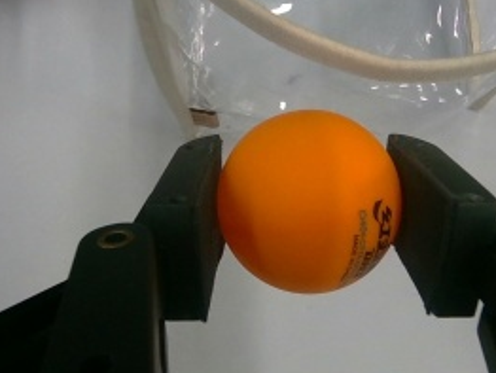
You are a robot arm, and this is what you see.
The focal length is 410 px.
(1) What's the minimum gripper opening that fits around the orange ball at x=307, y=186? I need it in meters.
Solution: 0.04 m.
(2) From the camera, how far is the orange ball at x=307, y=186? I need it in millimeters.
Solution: 85 mm.
